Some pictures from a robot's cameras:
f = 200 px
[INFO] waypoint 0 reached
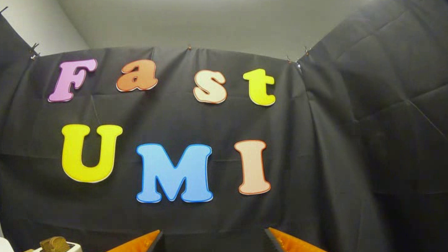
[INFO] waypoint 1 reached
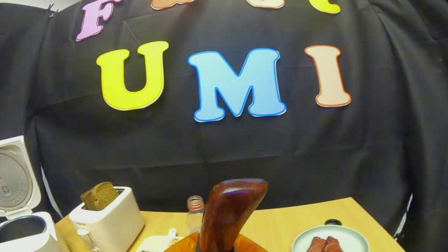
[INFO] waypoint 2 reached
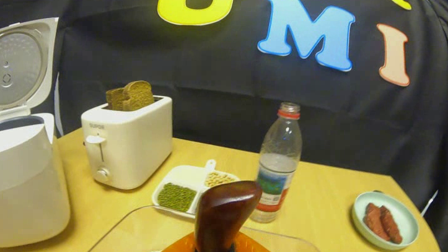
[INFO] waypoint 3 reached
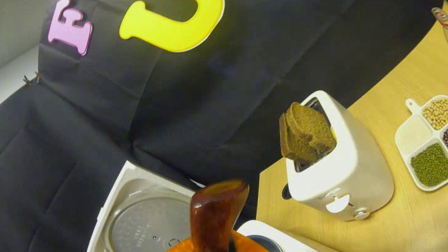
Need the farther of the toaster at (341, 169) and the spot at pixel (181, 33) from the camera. spot at pixel (181, 33)
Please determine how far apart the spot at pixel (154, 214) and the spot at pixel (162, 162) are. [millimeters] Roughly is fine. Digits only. 619
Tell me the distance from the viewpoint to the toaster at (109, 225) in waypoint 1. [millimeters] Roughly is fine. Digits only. 373
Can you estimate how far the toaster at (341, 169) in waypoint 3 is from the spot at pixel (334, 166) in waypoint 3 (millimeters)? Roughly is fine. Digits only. 14
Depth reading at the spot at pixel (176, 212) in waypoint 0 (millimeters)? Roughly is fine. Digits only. 790
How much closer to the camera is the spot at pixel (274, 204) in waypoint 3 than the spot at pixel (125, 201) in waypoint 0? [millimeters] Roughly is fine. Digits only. 226
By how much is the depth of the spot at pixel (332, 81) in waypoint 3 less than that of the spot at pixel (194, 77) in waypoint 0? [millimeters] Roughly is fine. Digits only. 530
